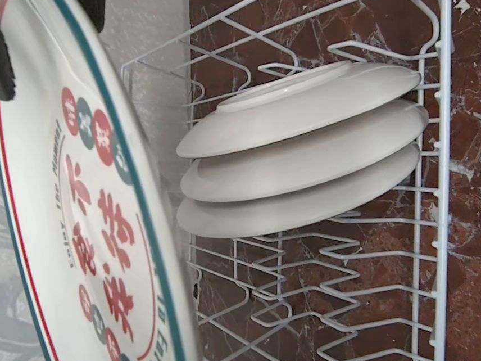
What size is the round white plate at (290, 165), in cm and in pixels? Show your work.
True size ~ 17.4 cm
Opposite edges: (184, 194), (427, 120)
Apparent size = sqrt((427 - 184)**2 + (194 - 120)**2) = 254 px
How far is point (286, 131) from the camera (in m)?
0.234
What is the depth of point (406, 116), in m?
0.245
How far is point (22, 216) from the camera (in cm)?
20.0
